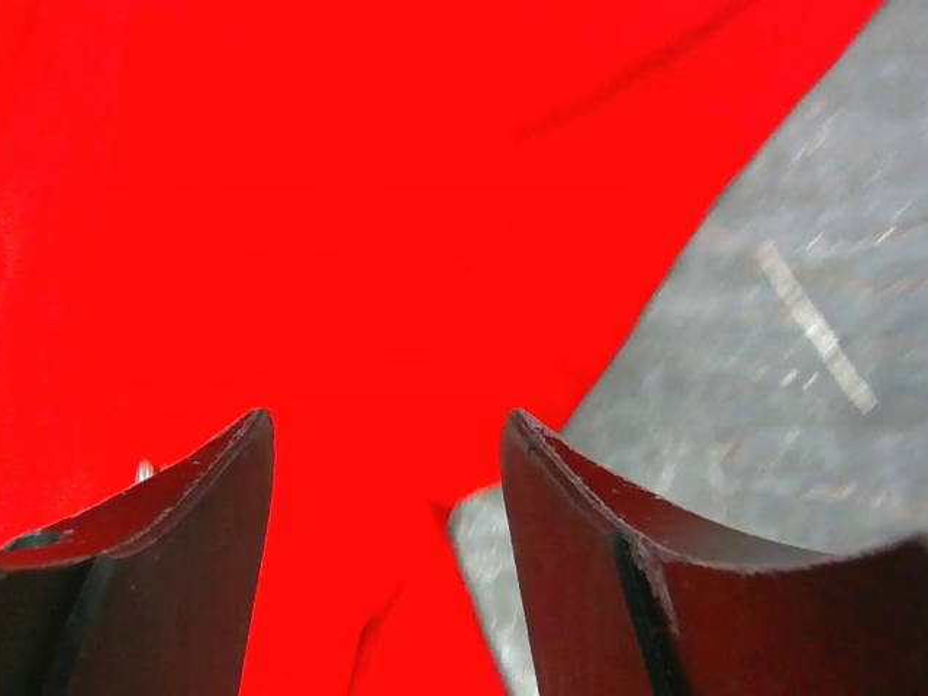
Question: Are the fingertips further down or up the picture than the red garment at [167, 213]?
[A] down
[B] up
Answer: A

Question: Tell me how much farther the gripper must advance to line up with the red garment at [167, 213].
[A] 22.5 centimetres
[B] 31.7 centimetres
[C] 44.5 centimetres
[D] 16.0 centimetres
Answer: D

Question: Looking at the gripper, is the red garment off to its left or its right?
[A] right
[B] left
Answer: B

